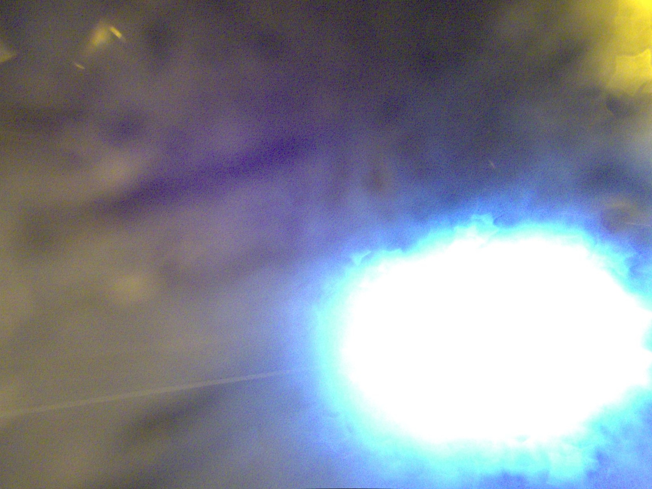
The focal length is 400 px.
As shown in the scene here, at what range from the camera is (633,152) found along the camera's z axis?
11.2 m

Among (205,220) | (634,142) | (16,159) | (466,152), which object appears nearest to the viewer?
(16,159)

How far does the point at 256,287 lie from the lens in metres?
6.44

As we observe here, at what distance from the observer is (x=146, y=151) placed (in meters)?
5.75

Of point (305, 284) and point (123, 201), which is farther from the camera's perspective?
point (305, 284)

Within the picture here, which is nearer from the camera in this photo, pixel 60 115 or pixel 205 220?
pixel 60 115

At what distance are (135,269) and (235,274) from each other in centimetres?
138

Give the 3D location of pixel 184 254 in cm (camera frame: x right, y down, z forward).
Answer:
(-207, 13, 606)

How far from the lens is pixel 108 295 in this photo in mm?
5487

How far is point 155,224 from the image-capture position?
5.89 m

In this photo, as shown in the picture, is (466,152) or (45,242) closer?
(45,242)

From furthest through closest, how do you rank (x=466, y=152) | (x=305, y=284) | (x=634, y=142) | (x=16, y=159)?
(x=634, y=142) → (x=466, y=152) → (x=305, y=284) → (x=16, y=159)

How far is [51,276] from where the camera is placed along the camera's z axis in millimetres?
5281

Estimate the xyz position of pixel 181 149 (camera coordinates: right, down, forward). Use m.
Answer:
(-2.08, -1.32, 5.96)

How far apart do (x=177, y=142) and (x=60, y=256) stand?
2.07m

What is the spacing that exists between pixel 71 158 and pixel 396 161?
205 inches

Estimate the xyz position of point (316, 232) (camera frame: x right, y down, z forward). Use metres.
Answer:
(-0.15, -0.20, 7.06)

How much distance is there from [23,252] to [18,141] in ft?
4.27

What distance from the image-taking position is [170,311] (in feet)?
19.1

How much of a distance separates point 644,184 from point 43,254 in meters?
15.4

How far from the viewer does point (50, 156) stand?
5.29 meters

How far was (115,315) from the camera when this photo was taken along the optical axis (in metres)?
5.53

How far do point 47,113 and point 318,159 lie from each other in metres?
3.77
